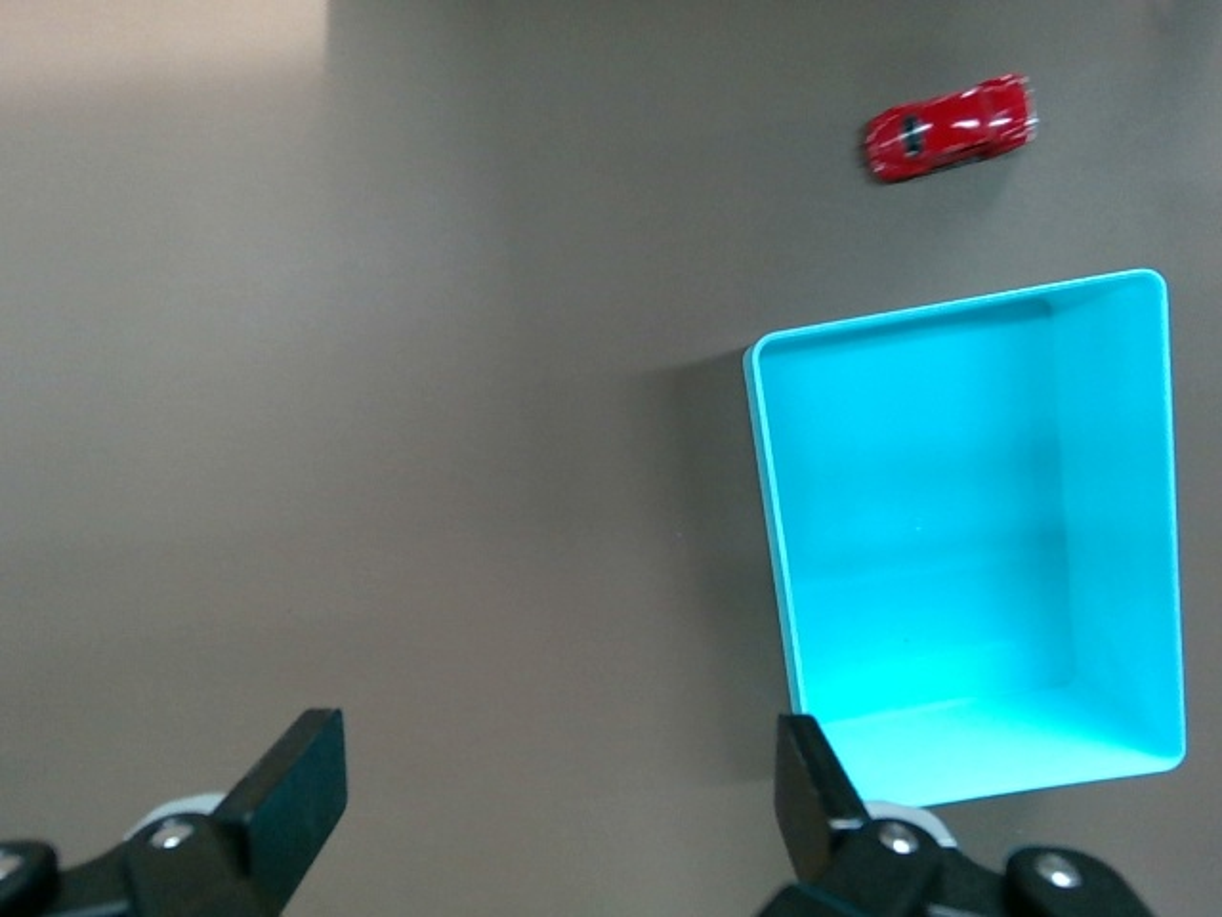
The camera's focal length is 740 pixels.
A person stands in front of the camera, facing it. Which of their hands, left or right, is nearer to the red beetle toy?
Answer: Left.
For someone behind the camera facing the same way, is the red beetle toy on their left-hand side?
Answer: No.
